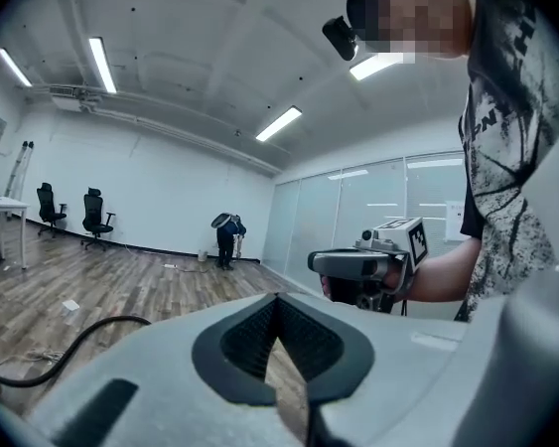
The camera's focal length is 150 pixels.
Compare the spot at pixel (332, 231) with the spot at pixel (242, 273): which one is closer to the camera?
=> the spot at pixel (332, 231)
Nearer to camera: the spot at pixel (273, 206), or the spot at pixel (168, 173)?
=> the spot at pixel (168, 173)
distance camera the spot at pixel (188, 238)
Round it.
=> about 3.2 m
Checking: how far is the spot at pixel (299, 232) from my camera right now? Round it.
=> about 3.3 m
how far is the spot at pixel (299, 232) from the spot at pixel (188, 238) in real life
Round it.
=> about 2.6 m
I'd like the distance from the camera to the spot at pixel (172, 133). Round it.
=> about 2.5 m
